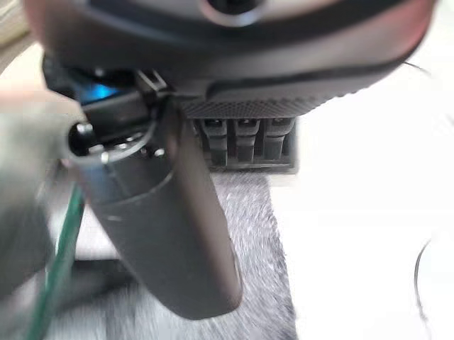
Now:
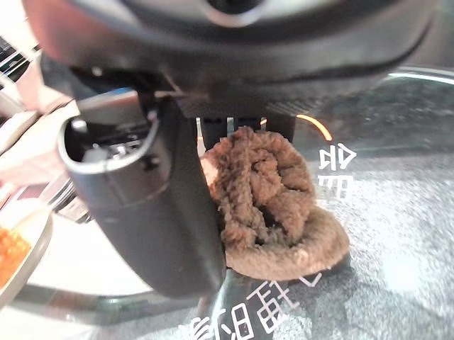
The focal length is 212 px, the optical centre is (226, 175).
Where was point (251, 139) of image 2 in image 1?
moved
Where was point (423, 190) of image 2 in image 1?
out of view
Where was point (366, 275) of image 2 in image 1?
out of view
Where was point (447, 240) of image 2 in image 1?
out of view
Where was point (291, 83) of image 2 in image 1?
on the gripper
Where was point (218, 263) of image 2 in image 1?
on the gripper
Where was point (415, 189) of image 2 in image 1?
out of view
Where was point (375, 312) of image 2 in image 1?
out of view
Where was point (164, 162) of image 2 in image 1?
moved
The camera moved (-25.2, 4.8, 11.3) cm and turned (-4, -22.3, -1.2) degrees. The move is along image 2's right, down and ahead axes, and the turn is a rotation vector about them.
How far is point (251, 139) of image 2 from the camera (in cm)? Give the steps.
In image 1: it moved, so can't triangulate
Depth by eye ≈ 8.6 cm
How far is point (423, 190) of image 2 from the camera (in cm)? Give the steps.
In image 1: out of view, so can't triangulate
Depth by eye ≈ 12.7 cm
